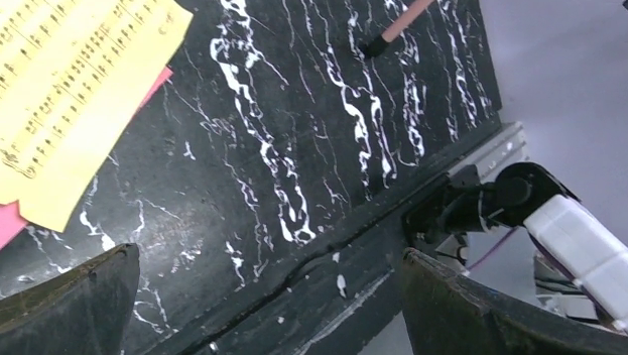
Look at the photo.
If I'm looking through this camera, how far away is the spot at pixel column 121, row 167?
0.322 m
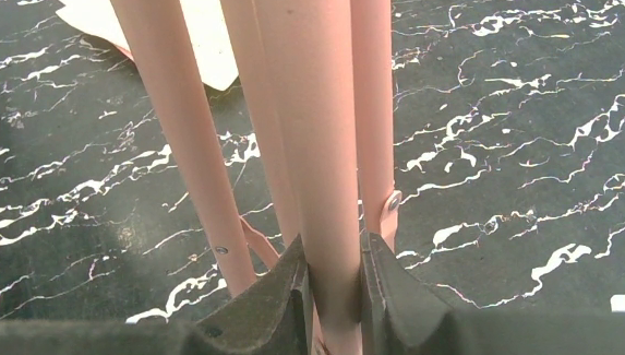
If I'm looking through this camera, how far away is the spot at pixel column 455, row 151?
0.396 m
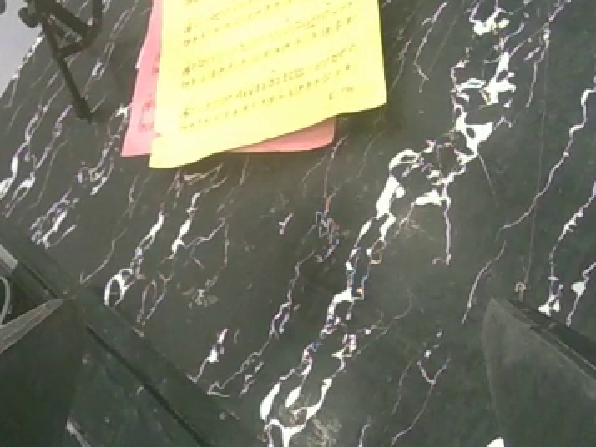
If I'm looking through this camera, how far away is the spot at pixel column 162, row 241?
0.600 m
